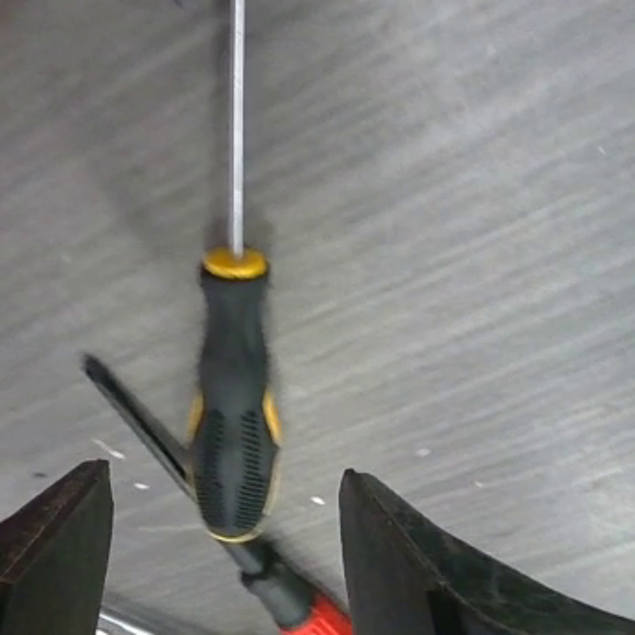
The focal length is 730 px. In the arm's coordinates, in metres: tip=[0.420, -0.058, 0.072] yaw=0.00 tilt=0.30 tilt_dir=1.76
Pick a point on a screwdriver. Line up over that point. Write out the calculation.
Screwdriver: pixel (236, 437)
Going straight down, the gripper lands at: (234, 380)
Error right in the image ≈ 0.001 m
Error up in the image ≈ -0.016 m
Image right, in the arm's axes = (cos(yaw), sin(yaw)) = (cos(0.00), sin(0.00)) = (1.000, 0.000)
Image up, in the arm's axes = (-sin(yaw), cos(yaw)) = (0.000, 1.000)
Move = error right × image right + error up × image up = 0.001 × (1.000, 0.000) + (-0.016) × (0.000, 1.000) = (0.001, -0.016) m
Goal = tip + move = (0.420, -0.058) + (0.001, -0.016) = (0.421, -0.074) m
Length of the move = √(0.001² + (-0.016)²) = 0.016 m
Lined up before the move (within 0.02 m)? 0.016 < 0.02, so yes
